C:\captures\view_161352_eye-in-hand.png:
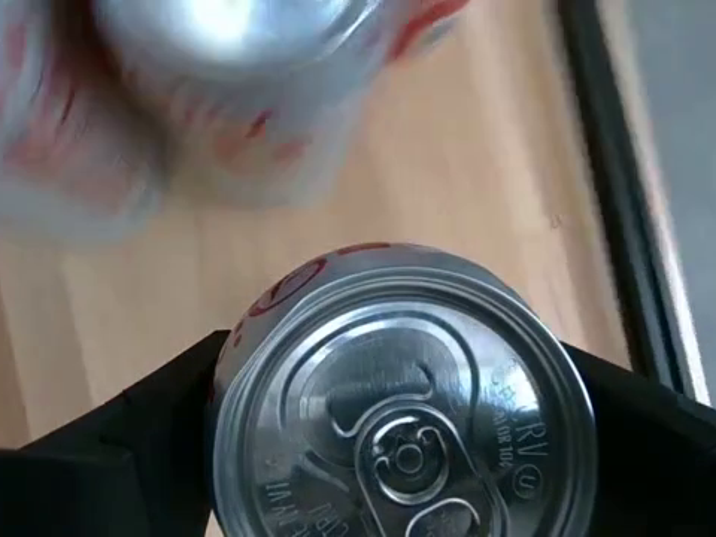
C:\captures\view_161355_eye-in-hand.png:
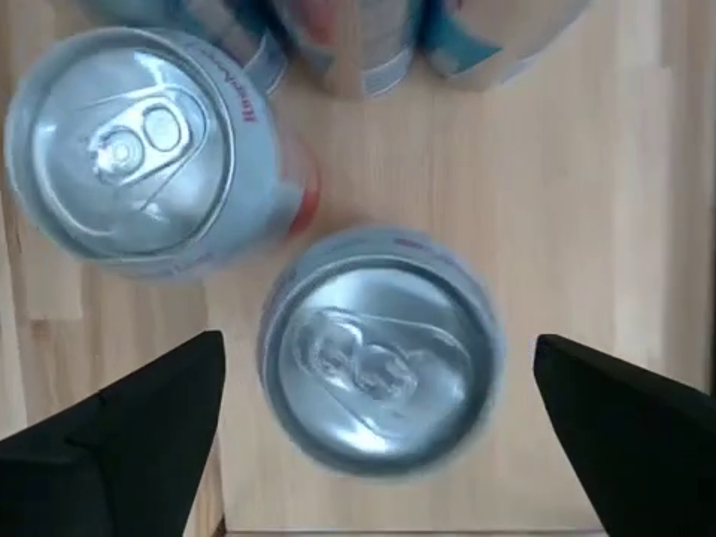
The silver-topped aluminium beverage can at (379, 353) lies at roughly 11.1 cm from the camera.
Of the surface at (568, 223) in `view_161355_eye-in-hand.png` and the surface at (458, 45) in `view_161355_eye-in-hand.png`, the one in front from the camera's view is the surface at (458, 45) in `view_161355_eye-in-hand.png`.
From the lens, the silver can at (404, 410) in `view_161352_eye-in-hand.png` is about 7.7 cm away.
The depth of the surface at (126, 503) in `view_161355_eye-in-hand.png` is 6.5 cm.
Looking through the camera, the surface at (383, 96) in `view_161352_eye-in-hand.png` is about 22.8 cm away.
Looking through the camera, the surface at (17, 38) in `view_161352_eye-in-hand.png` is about 8.8 cm away.
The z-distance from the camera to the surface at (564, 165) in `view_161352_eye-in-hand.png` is 27.7 cm.
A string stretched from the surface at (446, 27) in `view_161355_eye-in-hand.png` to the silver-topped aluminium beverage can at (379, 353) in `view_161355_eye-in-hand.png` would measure 12.0 cm.
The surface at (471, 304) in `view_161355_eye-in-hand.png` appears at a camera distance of 11.2 cm.
